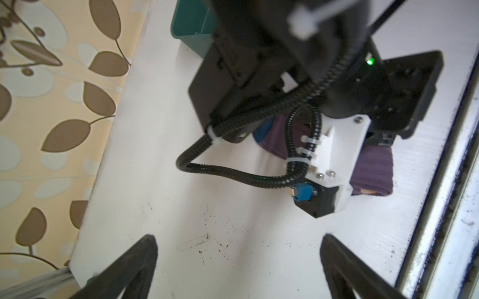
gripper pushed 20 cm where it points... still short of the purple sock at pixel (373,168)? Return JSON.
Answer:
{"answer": false}
